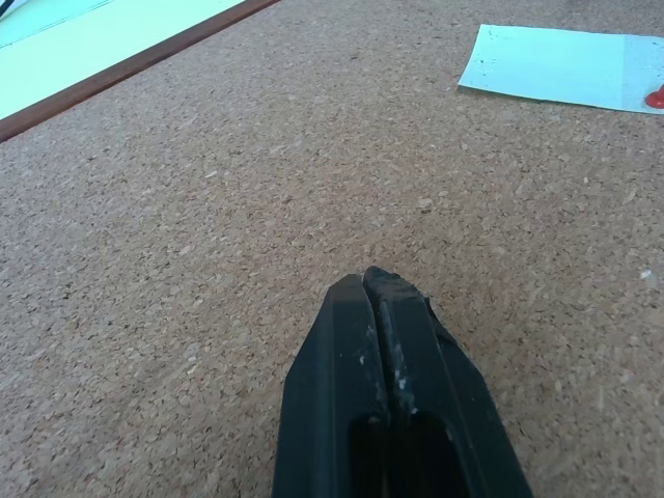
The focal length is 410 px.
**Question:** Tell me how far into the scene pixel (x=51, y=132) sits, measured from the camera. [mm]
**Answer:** Roughly 188mm

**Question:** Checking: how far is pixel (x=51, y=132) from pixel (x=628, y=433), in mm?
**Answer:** Roughly 235mm

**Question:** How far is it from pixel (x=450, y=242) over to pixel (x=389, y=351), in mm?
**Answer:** Roughly 55mm

